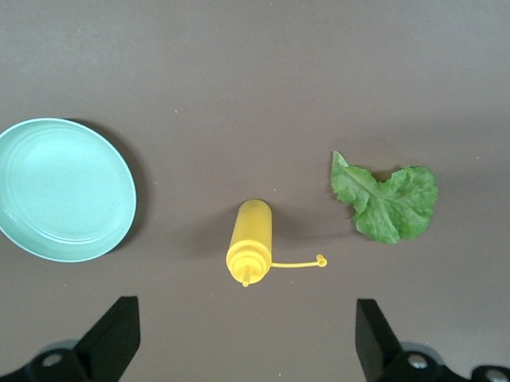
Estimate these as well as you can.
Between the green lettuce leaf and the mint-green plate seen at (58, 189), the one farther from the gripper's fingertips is the mint-green plate.
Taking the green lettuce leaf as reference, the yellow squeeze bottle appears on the left side in the photo.
